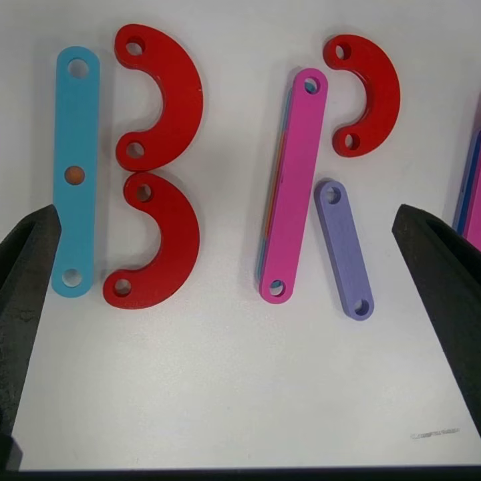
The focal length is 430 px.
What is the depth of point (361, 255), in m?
0.256
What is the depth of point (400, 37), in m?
0.257
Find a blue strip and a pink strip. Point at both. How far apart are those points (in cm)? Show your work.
Blue strip: at (77, 89), depth ≈ 20.4 cm
Pink strip: at (303, 127), depth ≈ 23.6 cm
Gap across the image ≈ 11.5 cm
Depth gap = 23.6 - 20.4 = 3.2 cm
Total distance = sqrt(gap across the image^2 + depth gap^2) = sqrt(11.5^2 + 3.2^2) = 11.9 cm
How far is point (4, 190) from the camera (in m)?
0.212
